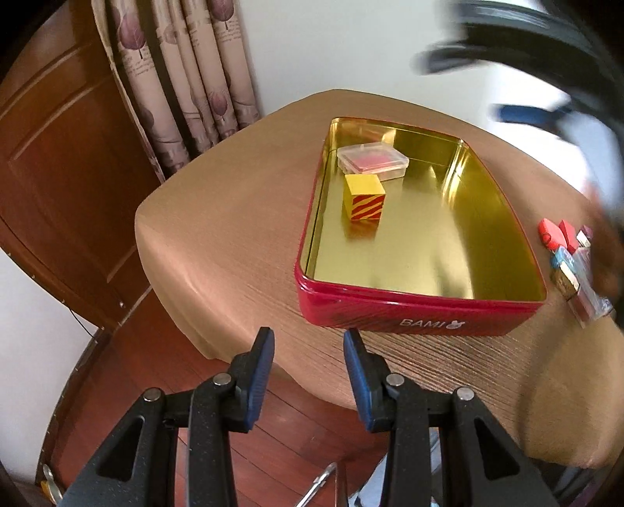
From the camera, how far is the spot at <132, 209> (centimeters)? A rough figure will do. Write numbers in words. Sixty-eight centimetres
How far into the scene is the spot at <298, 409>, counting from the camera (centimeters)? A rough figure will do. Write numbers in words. Sixty-four centimetres
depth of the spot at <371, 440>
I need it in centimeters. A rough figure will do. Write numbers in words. Fifty-six centimetres
